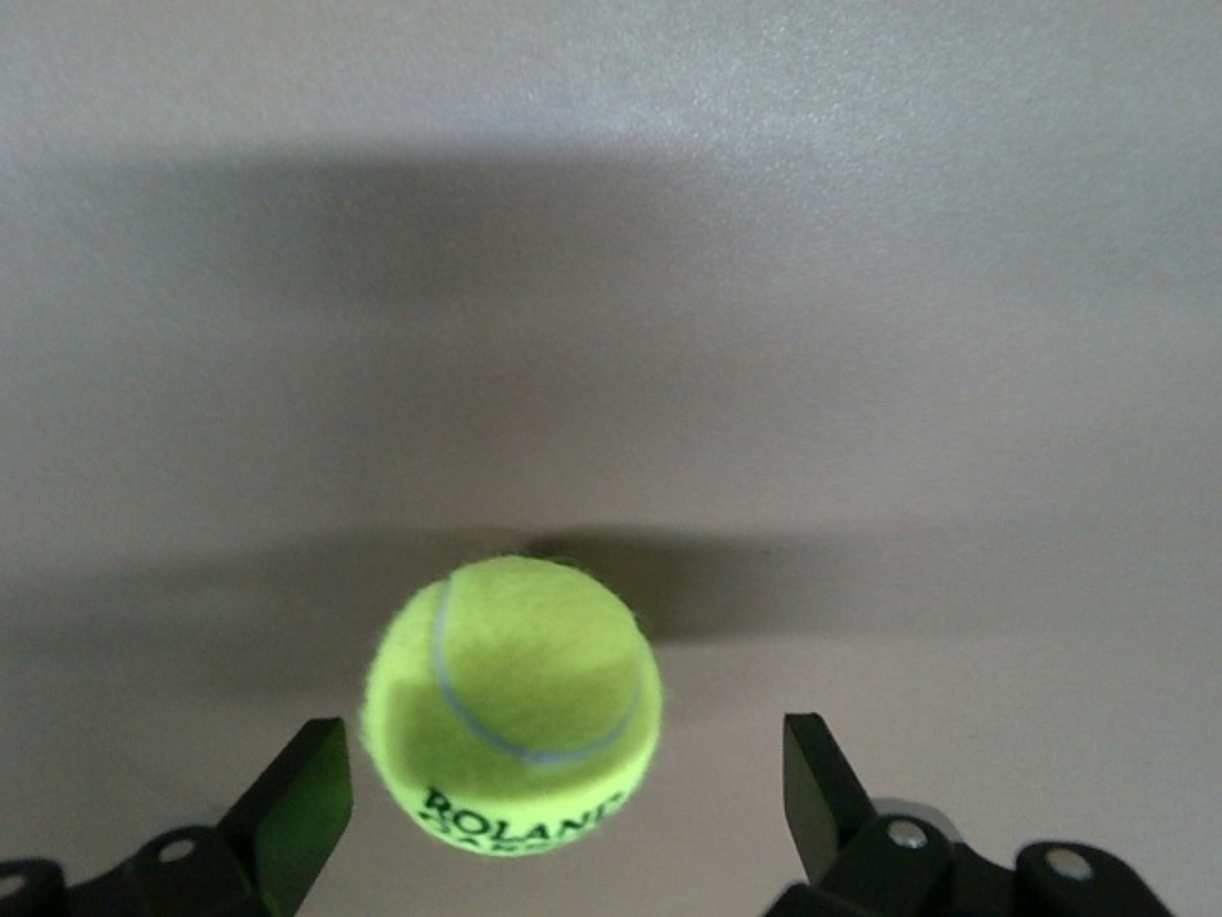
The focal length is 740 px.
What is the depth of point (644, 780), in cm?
22.1
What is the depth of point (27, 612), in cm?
19.4
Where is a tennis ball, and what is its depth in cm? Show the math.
Location: (510, 717)
Edges: (381, 777), (642, 637)
Size in pixels = sqrt((642 - 381)^2 + (777 - 637)^2) = 296 px
True size: about 6.1 cm
Distance from the camera = focal length * true size / size in pixels = 740 * 6.1 / 296 = 15.2 cm
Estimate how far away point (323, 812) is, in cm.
13.6
